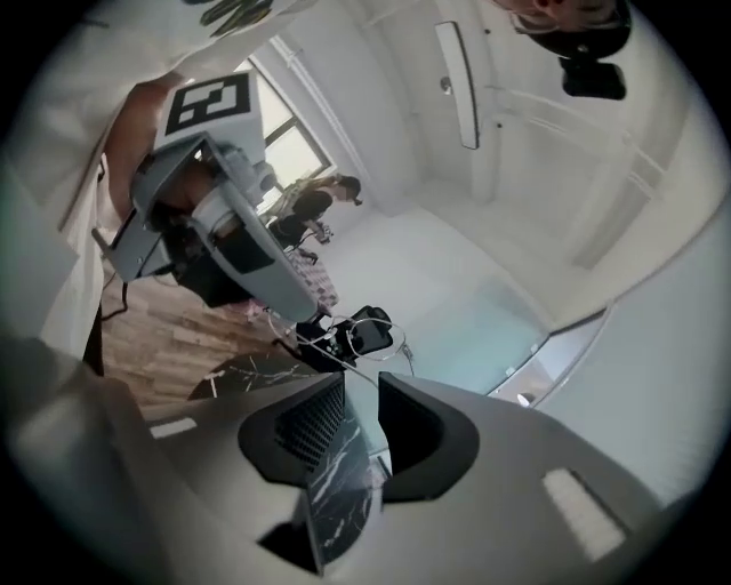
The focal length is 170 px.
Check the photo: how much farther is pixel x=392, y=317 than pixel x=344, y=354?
Roughly 43 cm.
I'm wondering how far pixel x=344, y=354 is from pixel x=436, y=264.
I'd say 165 cm.
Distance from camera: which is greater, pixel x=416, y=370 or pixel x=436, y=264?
I'd go with pixel x=436, y=264.
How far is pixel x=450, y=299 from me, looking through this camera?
195 cm or so.
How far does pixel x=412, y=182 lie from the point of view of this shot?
It's 322 cm away.
